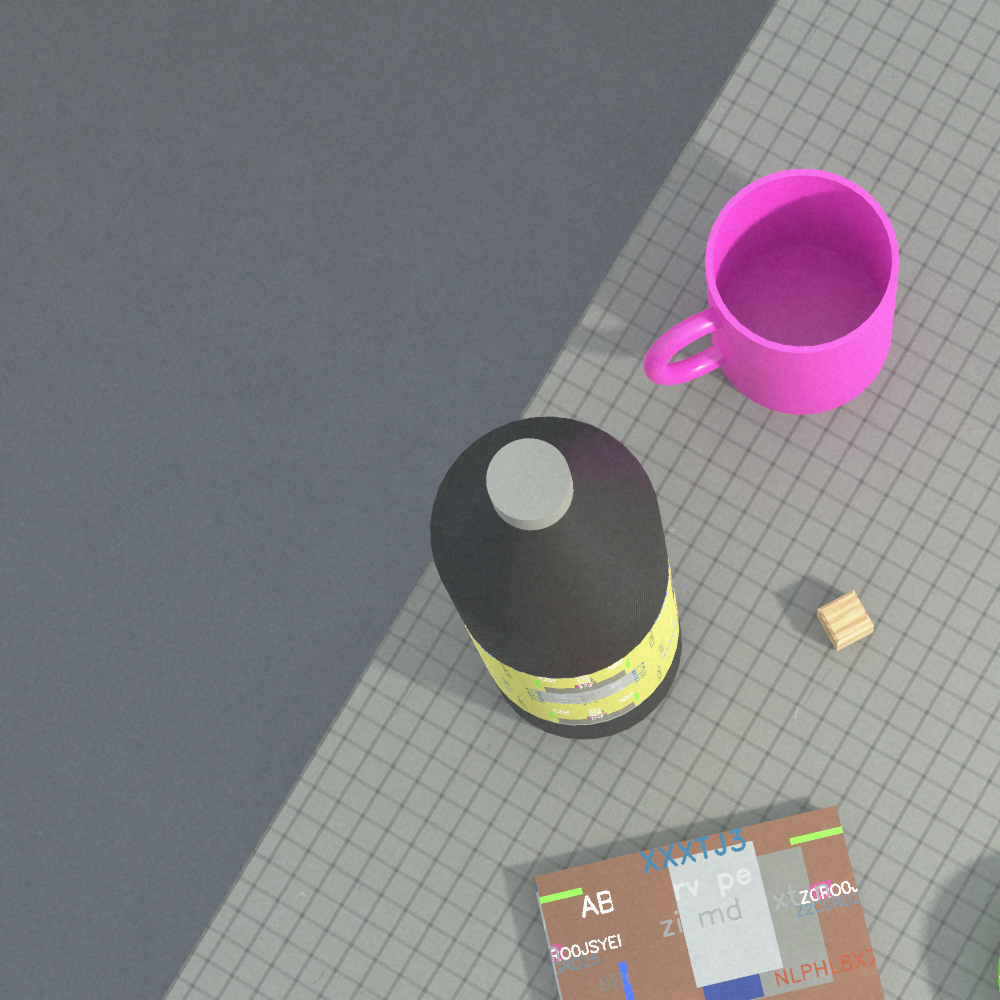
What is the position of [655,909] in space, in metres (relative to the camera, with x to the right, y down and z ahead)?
(0.068, 0.179, 1.371)

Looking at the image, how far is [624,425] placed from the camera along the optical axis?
56.50 inches

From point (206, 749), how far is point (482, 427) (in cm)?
31.2

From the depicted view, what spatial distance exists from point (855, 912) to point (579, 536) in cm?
30.4

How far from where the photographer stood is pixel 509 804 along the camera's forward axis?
139.9 cm

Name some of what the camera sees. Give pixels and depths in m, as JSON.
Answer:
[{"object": "mug", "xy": [792, 292], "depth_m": 1.438}, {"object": "bottle", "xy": [560, 574], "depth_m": 1.149}]

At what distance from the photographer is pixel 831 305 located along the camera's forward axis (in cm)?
143.5

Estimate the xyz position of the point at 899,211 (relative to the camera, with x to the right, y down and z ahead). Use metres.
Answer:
(0.185, -0.133, 1.447)

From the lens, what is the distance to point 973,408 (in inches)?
55.99

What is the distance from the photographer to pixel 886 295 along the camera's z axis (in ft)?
4.375

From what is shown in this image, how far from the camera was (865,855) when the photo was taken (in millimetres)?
1380

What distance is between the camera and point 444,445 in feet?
7.614

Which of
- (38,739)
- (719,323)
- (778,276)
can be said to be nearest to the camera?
(719,323)

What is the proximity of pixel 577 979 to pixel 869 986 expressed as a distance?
127 millimetres

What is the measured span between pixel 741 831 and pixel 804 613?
104 mm

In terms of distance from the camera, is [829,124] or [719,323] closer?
[719,323]

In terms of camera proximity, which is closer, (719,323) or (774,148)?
(719,323)

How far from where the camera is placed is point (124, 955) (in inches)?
88.74
